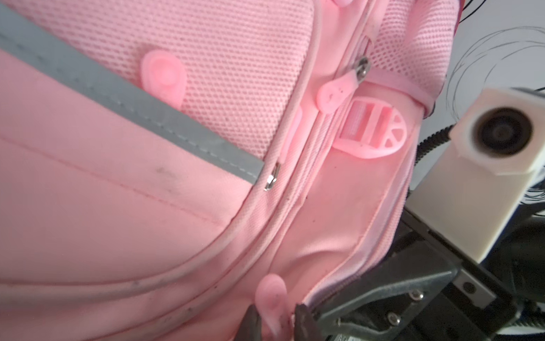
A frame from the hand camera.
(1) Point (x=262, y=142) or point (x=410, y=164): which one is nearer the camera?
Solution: point (x=262, y=142)
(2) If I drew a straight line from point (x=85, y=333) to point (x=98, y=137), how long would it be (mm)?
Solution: 60
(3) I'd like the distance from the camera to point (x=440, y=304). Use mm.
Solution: 127
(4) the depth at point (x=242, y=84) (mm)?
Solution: 84
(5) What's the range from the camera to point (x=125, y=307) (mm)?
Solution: 82
